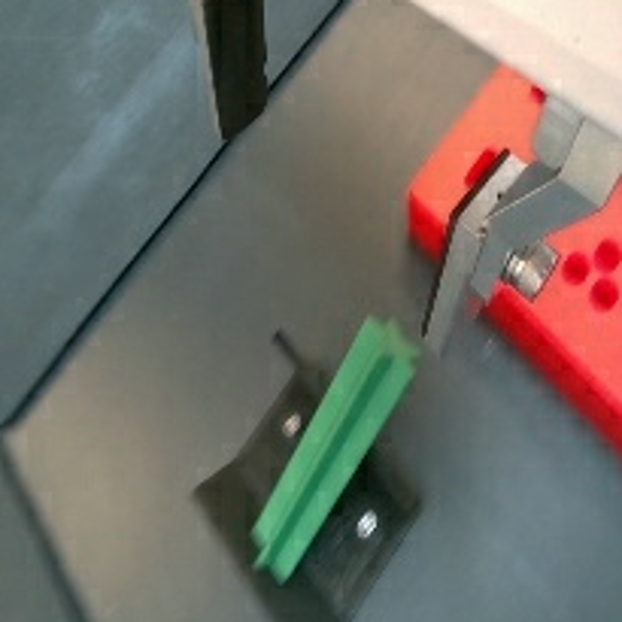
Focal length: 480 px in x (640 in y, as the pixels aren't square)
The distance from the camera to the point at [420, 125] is 40.6 cm.
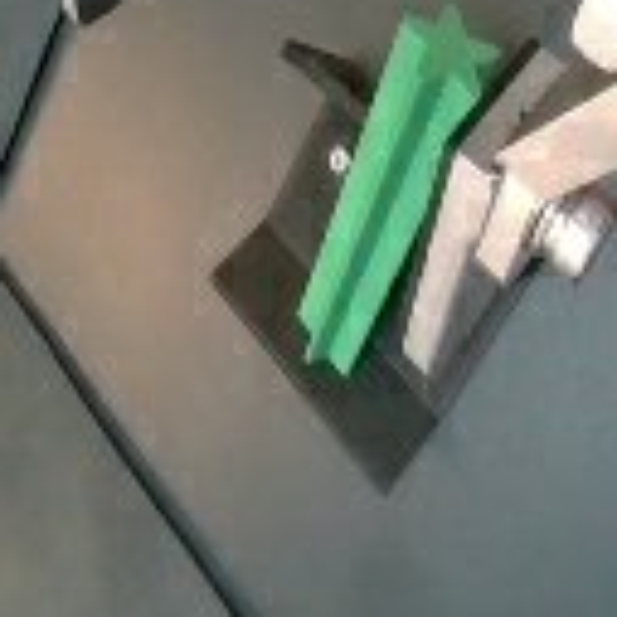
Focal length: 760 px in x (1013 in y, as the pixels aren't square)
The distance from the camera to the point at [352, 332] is 35.7 cm.
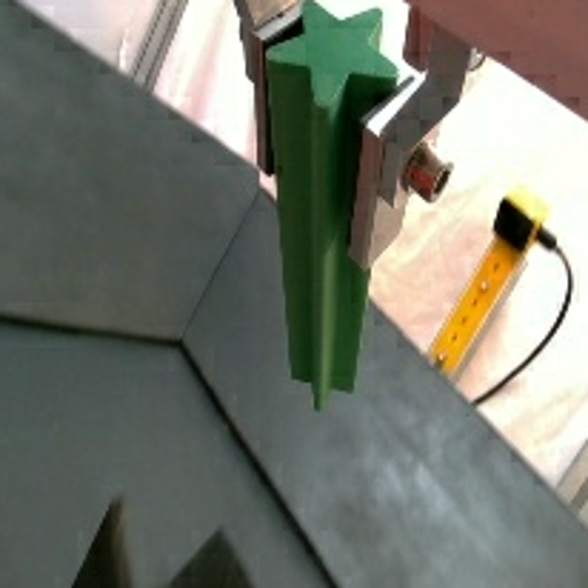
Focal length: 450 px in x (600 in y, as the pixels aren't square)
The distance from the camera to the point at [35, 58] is 38.6 cm.
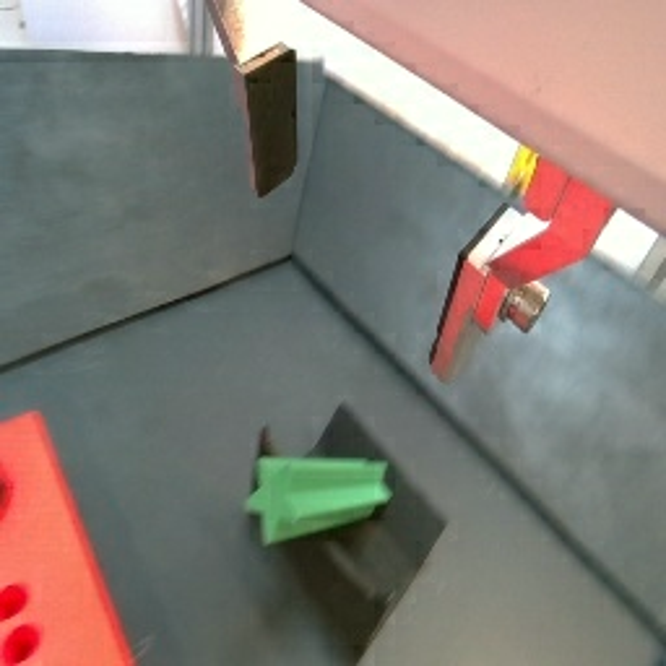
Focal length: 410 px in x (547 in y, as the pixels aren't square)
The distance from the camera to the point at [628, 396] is 39.5 cm.
